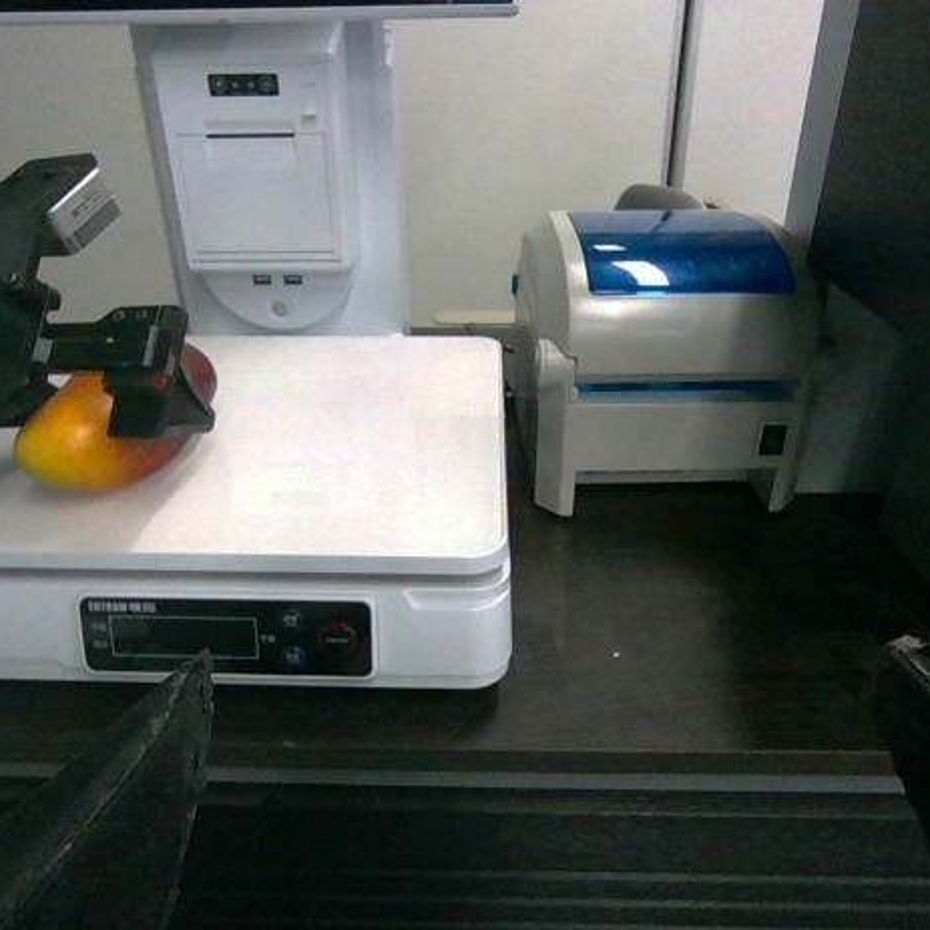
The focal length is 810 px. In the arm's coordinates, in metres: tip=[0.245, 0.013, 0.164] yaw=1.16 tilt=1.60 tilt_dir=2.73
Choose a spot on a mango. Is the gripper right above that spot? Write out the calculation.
Mango: at (105, 440)
Going straight down, the gripper lands: below the image
Offset right in the image ~ -0.178 m
Offset up in the image ~ 0.257 m
Image right, in the arm's axes = (cos(yaw), sin(yaw)) = (cos(1.16), sin(1.16)) = (0.399, 0.917)
Image up, in the arm's axes = (-sin(yaw), cos(yaw)) = (-0.917, 0.399)
Move = offset right * image right + offset up * image up = -0.178 * (0.399, 0.917) + 0.257 * (-0.917, 0.399) = (-0.307, -0.061) m
New position = tip + move = (0.245, 0.013) + (-0.307, -0.061) = (-0.062, -0.048) m
Length of the move = sqrt((-0.307)**2 + (-0.061)**2) = 0.313 m
Lined up (within 0.02 m)? 0.313 >= 0.02, so no
